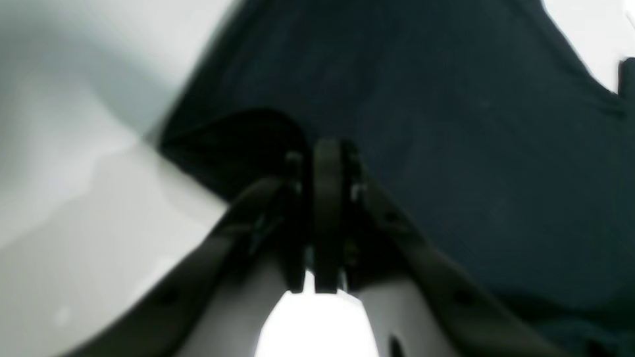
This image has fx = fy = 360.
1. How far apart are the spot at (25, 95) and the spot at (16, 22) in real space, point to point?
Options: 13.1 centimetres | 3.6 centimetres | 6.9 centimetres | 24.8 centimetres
3.6 centimetres
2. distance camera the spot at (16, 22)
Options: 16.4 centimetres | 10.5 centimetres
16.4 centimetres
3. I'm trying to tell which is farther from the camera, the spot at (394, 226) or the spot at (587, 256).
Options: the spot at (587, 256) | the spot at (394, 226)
the spot at (587, 256)
